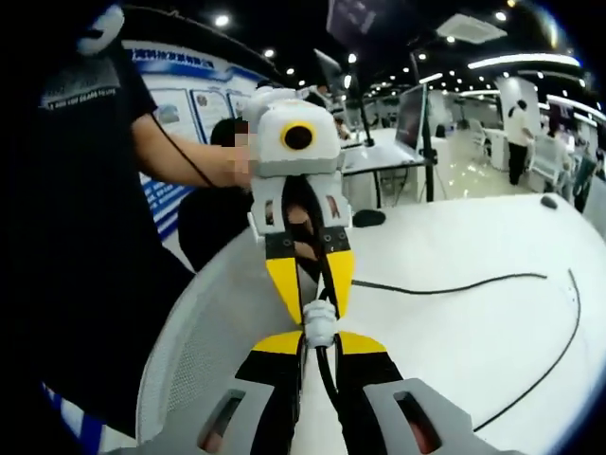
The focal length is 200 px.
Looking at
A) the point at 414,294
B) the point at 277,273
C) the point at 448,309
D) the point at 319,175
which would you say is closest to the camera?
the point at 277,273

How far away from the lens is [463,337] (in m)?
0.22

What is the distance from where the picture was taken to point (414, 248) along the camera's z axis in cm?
42.7

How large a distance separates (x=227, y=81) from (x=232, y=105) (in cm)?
38.0

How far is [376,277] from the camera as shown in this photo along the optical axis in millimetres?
388

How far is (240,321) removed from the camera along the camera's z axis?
278mm

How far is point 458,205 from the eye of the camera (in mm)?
532

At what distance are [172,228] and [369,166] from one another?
160.8 cm

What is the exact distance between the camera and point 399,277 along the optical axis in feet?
1.22

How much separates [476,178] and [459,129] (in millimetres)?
2553

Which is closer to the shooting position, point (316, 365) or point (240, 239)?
point (316, 365)

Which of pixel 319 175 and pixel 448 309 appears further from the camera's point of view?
pixel 448 309

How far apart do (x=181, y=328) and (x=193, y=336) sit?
0.067ft

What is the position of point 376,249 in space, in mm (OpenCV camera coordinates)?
(154, 33, 462)

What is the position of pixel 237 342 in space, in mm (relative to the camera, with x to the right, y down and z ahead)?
(-112, 160, 255)

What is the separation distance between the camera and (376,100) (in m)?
4.35

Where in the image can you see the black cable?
[329, 373]

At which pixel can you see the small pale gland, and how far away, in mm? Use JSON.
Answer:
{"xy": [321, 322], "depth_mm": 113}

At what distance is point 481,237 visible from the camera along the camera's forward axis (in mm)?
382
